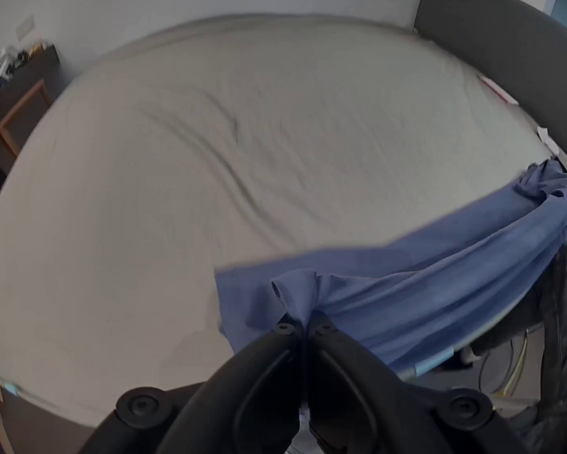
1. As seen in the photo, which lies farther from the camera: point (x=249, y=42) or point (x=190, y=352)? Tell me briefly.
That would be point (x=249, y=42).
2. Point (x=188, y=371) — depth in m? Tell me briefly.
0.18m, roughly.
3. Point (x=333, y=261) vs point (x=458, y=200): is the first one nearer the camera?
yep
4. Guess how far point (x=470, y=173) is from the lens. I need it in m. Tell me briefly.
Around 0.30m.
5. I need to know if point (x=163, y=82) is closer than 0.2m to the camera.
nope
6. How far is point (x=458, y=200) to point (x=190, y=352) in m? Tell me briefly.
Around 0.40m.
